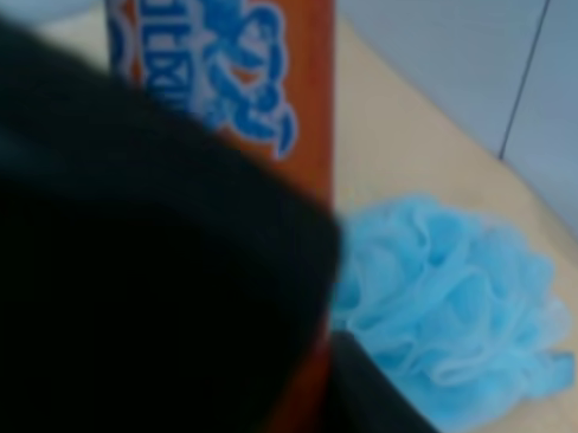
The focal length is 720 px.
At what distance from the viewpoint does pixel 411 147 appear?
1.788ft

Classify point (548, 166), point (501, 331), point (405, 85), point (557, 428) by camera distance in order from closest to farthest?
point (501, 331) → point (557, 428) → point (548, 166) → point (405, 85)

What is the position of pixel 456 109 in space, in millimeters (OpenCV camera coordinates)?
(131, -84, 571)

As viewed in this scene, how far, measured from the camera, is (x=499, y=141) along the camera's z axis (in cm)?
54.0

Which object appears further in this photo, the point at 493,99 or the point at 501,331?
the point at 493,99

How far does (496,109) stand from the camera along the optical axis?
539 mm

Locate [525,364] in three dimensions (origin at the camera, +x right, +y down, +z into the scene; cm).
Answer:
(10.2, 6.4, 31.5)

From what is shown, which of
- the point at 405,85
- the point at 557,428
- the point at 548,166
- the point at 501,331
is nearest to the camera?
the point at 501,331

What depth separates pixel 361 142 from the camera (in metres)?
0.547

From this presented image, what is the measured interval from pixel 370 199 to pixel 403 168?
1.60 inches

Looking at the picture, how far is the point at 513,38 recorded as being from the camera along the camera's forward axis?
0.510 meters

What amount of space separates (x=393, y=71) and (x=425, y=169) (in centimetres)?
11.9

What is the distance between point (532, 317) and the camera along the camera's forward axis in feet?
1.008

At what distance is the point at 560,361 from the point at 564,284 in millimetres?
135

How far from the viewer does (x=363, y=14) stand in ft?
2.157

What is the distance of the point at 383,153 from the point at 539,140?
0.356 feet

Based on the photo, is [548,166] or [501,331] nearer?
[501,331]

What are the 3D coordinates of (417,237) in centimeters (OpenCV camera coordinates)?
(6.3, 1.0, 35.6)

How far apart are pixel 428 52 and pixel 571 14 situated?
0.152 metres

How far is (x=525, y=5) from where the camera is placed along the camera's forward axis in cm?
48.9

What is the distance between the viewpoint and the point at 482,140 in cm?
55.2

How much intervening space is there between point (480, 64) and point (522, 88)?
4.8 cm

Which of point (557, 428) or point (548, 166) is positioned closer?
point (557, 428)
